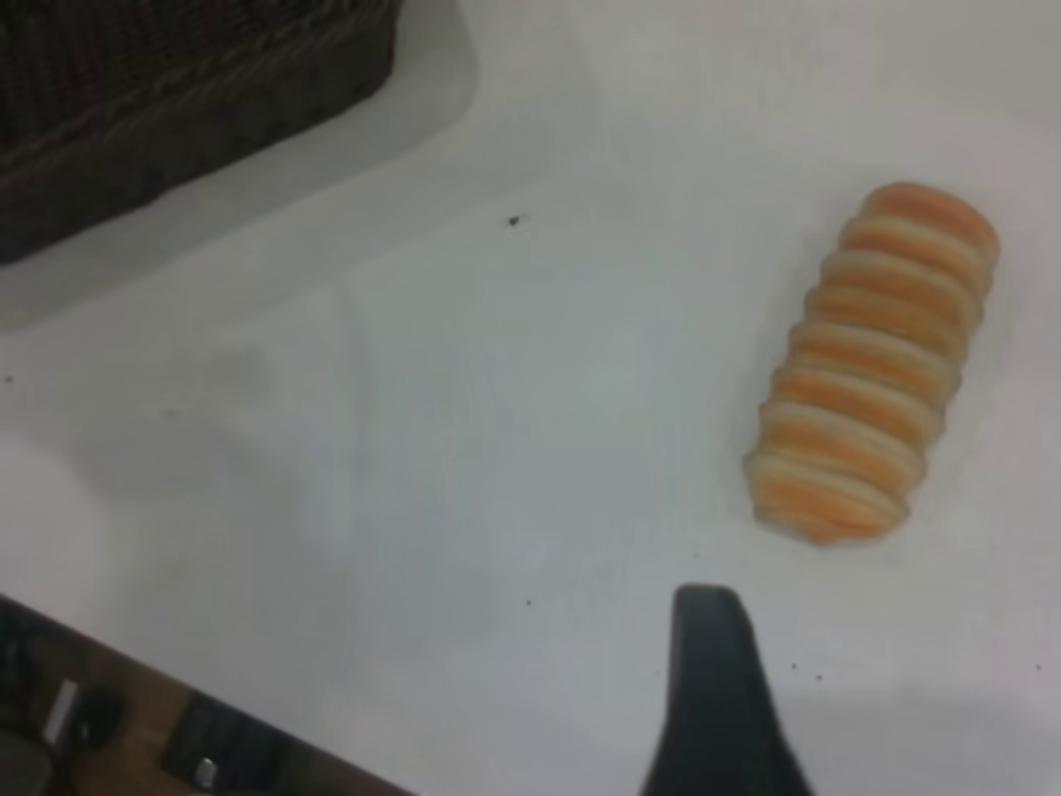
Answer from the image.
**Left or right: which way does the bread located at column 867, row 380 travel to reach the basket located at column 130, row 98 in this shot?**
Left

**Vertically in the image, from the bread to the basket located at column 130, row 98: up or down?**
Up

